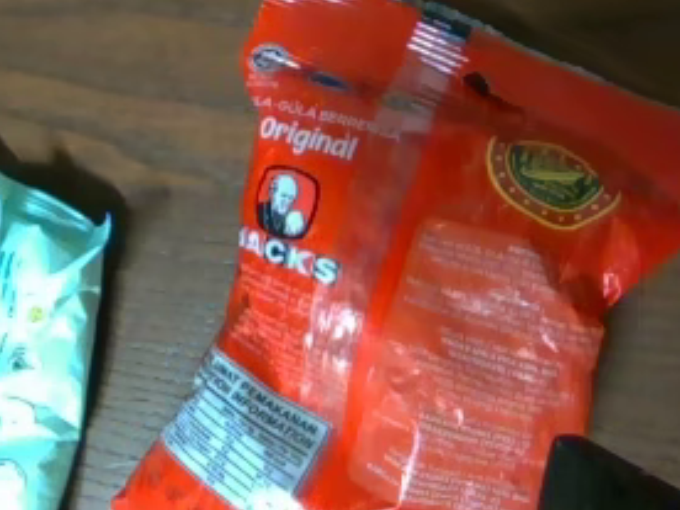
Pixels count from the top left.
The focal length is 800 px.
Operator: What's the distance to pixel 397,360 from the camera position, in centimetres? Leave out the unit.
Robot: 18.4
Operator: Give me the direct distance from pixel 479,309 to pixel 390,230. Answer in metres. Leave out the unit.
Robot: 0.025
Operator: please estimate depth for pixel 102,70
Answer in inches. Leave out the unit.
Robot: 9.3
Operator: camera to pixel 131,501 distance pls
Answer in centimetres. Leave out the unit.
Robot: 21.4
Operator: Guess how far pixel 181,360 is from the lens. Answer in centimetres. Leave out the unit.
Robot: 23.2
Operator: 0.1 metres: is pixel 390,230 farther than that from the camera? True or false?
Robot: true
